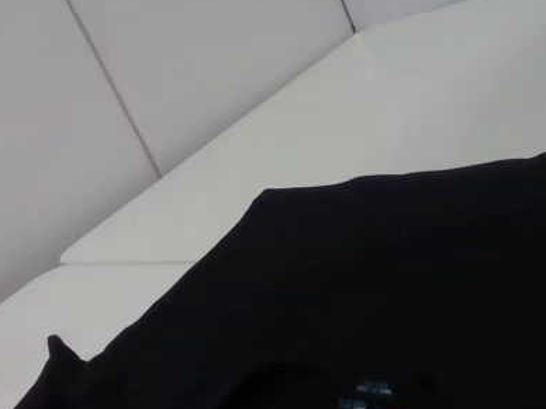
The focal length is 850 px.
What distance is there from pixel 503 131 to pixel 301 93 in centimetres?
42.9

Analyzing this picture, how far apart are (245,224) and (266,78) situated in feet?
1.496

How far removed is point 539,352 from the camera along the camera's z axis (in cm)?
38.6

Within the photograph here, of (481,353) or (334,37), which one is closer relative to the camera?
(481,353)

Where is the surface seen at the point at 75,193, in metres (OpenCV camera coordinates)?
(-0.215, -0.012, 0.924)

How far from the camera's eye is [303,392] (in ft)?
1.414

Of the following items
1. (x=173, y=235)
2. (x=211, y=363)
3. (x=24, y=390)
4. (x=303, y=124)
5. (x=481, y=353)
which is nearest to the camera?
(x=481, y=353)

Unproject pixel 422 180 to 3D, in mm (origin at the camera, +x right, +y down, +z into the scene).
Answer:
(109, -17, 621)

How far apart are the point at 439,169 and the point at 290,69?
53.7cm

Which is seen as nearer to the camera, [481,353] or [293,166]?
[481,353]

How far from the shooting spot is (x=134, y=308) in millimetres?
652

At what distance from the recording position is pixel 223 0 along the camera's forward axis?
1057 mm

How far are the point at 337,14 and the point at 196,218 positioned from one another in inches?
20.52

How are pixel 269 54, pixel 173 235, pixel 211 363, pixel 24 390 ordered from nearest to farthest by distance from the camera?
pixel 211 363 → pixel 24 390 → pixel 173 235 → pixel 269 54

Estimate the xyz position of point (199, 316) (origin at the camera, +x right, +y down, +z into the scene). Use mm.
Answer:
(-49, 74, 564)

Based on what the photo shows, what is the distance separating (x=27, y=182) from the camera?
88.7 centimetres

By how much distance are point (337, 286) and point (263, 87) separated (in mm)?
619

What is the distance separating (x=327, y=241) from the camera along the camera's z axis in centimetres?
58.7

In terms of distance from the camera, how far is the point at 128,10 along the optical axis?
96.5 cm

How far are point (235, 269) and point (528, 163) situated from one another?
0.213m

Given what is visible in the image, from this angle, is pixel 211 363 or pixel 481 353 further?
pixel 211 363

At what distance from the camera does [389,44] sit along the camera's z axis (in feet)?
3.531

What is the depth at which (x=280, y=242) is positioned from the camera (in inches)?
24.44
